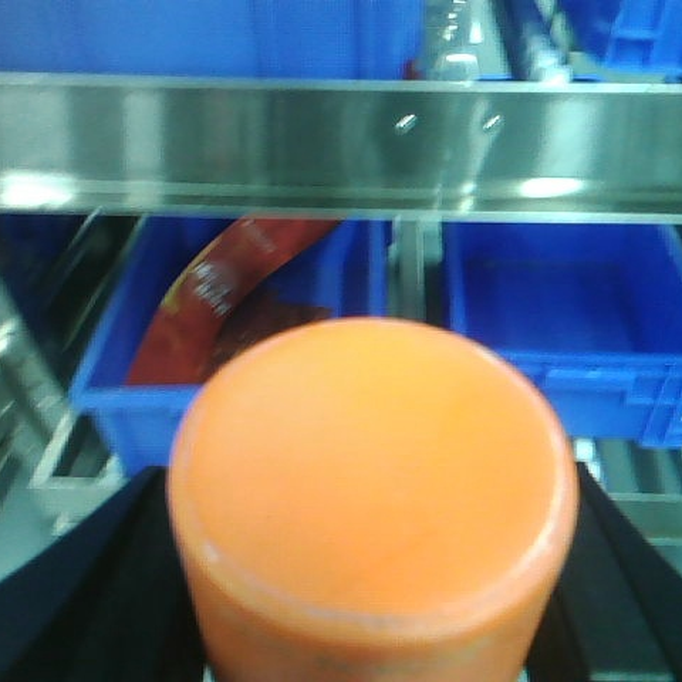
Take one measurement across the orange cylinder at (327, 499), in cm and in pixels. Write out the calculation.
True size ≈ 4.8 cm
Endpoints: (168, 499), (577, 499)
Size in pixels = 577 - 168 = 409 px
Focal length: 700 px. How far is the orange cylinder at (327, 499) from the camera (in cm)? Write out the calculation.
Depth = focal length * true size / size in pixels = 700 * 4.8 / 409 = 8.2 cm
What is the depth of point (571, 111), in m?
0.457
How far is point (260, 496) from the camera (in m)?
0.080
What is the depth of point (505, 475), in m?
0.082
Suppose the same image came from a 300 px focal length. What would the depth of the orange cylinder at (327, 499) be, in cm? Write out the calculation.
Depth = focal length * true size / size in pixels = 300 * 4.8 / 409 = 3.5 cm
